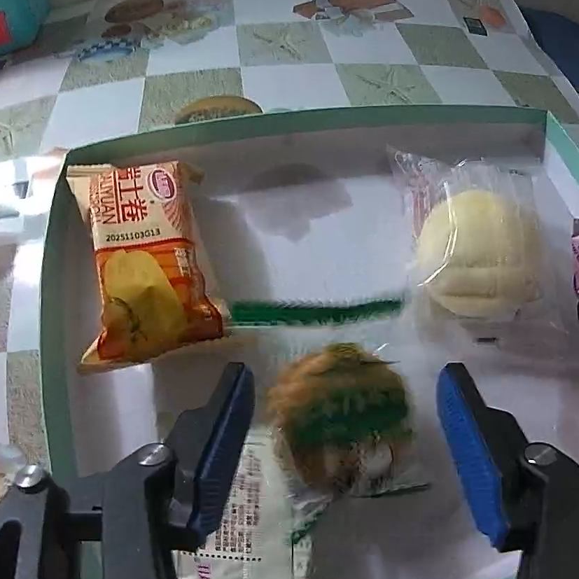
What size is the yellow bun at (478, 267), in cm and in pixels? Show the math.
Actual size ≈ 5.6 cm
Opposite edges: (478, 190), (478, 317)
Apparent size = 317 - 190 = 127 px
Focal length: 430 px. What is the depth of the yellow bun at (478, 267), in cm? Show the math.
Distance = focal length · actual size / apparent size = 430 · 5.6 / 127 = 19.0 cm
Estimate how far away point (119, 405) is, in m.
0.15
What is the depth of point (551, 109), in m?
0.31
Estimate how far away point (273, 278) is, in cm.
19.4
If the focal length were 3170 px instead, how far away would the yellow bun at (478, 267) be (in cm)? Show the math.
Distance = focal length · actual size / apparent size = 3170 · 5.6 / 127 = 139.8 cm
